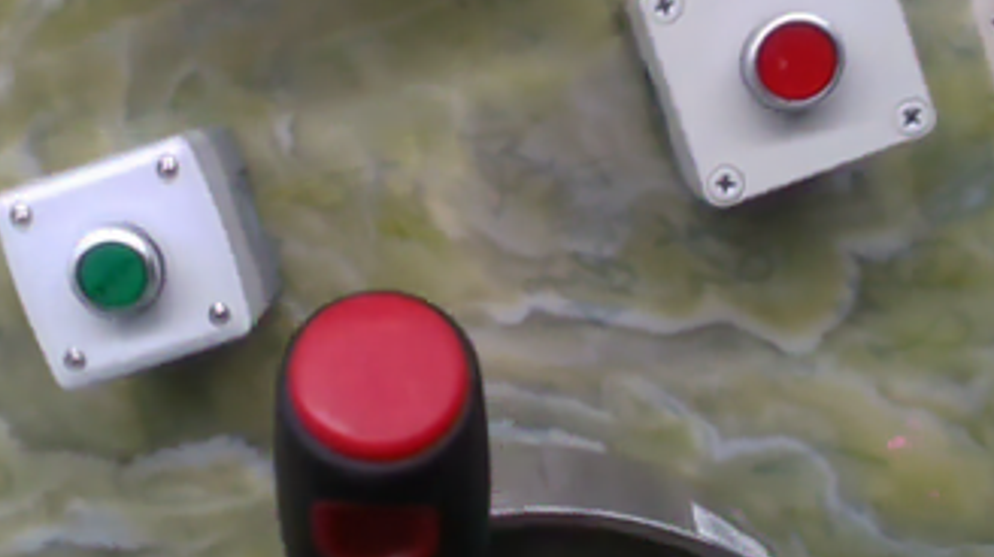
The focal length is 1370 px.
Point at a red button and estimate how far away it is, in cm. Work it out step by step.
Position in the image: (798, 56)
Edges: (753, 62), (840, 62)
Apparent span = 840 - 753 = 87 px
True span ≈ 2.6 cm
Distance from the camera = focal length × true span / apparent span = 1370 × 2.6 / 87 = 40.9 cm
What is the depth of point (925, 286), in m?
0.518
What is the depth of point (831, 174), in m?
0.513
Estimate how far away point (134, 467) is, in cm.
54.6
